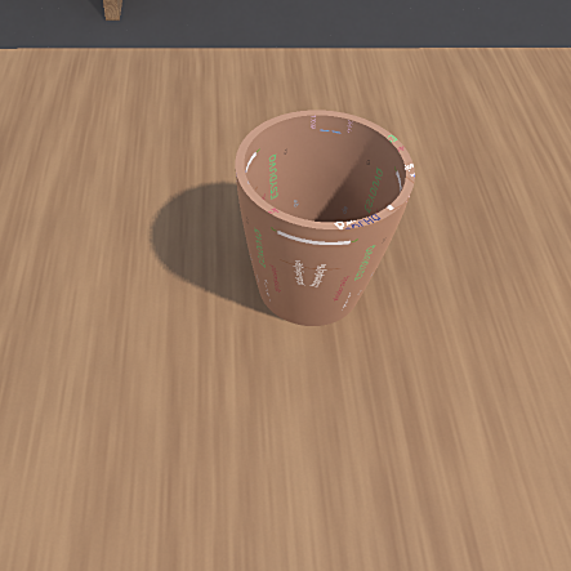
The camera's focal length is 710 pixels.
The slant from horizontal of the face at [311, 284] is 81°.
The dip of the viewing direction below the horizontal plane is 50°.
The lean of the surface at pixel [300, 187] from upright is 9°.
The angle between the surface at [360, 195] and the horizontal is 81°.
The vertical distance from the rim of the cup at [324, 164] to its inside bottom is 0.061m.
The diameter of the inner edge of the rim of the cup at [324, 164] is 0.055m.
